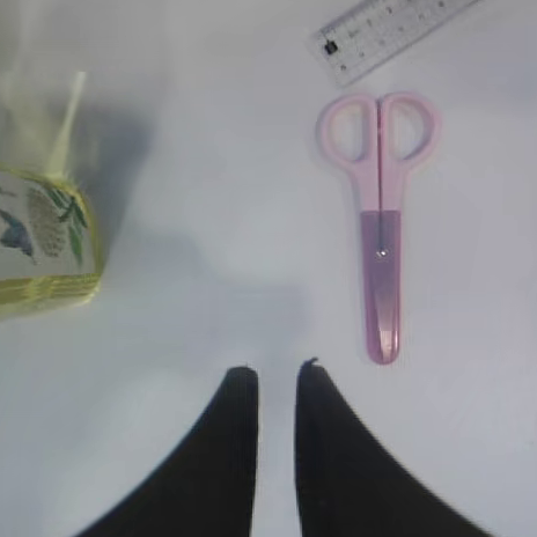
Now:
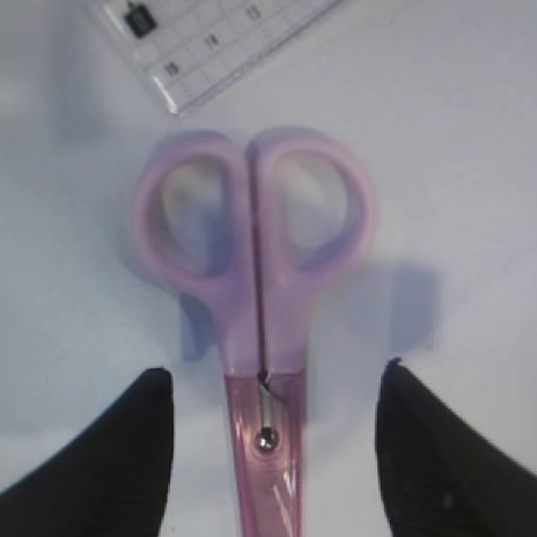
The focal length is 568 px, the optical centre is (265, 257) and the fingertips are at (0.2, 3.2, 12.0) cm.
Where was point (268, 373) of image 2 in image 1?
[382, 210]
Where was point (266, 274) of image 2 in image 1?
[384, 160]
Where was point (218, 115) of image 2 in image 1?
[363, 87]
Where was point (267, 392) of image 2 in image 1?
[381, 222]
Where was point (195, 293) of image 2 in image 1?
[347, 168]
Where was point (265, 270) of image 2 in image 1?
[383, 157]
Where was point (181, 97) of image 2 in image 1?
[346, 80]
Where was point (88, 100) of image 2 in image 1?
[302, 81]
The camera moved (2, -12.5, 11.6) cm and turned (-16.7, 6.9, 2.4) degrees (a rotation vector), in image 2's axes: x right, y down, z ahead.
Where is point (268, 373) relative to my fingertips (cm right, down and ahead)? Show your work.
Match in image 1: (382, 210)
Lens distortion: small
With the camera's turn undone = (382, 210) rotated by (16.7, -6.9, -2.4) degrees = (312, 33)
Disparity in y = 33 − 373 = -340 px
Pixels from centre = 33 − 257 = -224 px
Depth = (focal length × move down − pixels from centre × move ahead) / disparity = (568 × (-12.5) − (-224) × 11.6) / (-340) = (-7100 − (-2598.4)) / (-340) = -4501.6 / (-340) = 13.2 cm
Right of the camera = (x − centre x) × depth / focal length = (268 − 265) × 13.2 / 568 = 0.1 cm
Down from the camera = (y − centre y) × depth / focal length = (373 − 257) × 13.2 / 568 = 2.7 cm
From the fingertips = (right, down, depth) − fingertips = (0.1, 2.7, 13.2) − (0.2, 3.2, 12.0) = (-0.1, -0.5, 1.2) cm
If I closed now, would that point be between the fingertips? maybe
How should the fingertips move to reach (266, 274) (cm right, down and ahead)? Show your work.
Match in image 1: (384, 160)
Lens distortion: small
With the camera's turn undone = (384, 160) rotated by (16.7, -6.9, -2.4) degrees = (314, -25)
Disparity in y = -25 − 274 = -299 px
Pixels from centre = -25 − 257 = -282 px
Depth = (focal length × move down − pixels from centre × move ahead) / disparity = (568 × (-12.5) − (-282) × 11.6) / (-299) = (-7100 − (-3271.2)) / (-299) = -3828.8 / (-299) = 12.8 cm
Right of the camera = (x − centre x) × depth / focal length = (266 − 265) × 12.8 / 568 = 0.0 cm
Down from the camera = (y − centre y) × depth / focal length = (274 − 257) × 12.8 / 568 = 0.4 cm
From the fingertips = (right, down, depth) − fingertips = (0.0, 0.4, 12.8) − (0.2, 3.2, 12.0) = (-0.2, -2.8, 0.8) cm
If I closed now, would that point be between the fingertips? no
